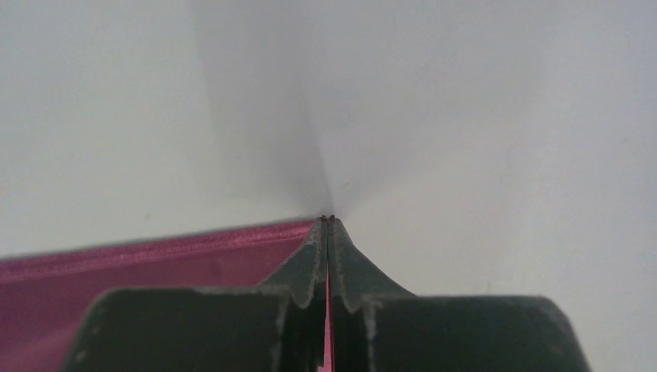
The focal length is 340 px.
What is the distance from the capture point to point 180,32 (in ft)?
0.388

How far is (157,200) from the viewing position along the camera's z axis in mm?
135

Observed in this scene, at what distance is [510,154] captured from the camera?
0.549ft

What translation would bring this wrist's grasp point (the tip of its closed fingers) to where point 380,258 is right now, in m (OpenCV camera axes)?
(0.026, 0.020, 0.019)

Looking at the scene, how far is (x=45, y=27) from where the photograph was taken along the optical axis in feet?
0.358

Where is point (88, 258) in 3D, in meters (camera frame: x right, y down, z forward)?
(-0.099, 0.030, 0.135)

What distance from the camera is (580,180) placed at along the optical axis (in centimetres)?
18.3

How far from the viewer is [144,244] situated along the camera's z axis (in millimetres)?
139

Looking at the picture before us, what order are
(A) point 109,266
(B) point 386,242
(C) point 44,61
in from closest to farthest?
1. (C) point 44,61
2. (A) point 109,266
3. (B) point 386,242

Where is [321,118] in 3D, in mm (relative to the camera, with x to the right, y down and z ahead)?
(-4, -28, 140)

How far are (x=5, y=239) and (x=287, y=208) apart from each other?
0.108 metres

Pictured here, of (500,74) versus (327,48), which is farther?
(500,74)

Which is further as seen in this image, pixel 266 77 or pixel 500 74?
pixel 500 74

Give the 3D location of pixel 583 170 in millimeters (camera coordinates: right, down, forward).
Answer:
(139, -8, 182)

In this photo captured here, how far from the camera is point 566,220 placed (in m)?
0.191

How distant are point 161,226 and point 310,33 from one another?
3.89 inches

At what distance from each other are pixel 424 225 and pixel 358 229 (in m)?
0.035

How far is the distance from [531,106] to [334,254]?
128mm

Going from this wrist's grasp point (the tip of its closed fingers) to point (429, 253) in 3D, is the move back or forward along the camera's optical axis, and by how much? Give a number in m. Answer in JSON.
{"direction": "forward", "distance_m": 0.026}

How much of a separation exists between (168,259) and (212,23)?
97 mm

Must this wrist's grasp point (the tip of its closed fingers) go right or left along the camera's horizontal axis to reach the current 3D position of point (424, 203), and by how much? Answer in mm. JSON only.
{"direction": "right", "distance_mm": 47}

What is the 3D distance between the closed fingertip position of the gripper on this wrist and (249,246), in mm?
36

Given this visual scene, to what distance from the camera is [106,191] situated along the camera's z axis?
0.424 ft

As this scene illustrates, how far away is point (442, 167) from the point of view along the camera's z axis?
16.0 centimetres

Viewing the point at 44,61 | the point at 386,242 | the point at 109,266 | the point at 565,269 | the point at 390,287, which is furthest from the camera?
the point at 565,269

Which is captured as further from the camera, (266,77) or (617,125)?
(617,125)

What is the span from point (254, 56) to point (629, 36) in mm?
179
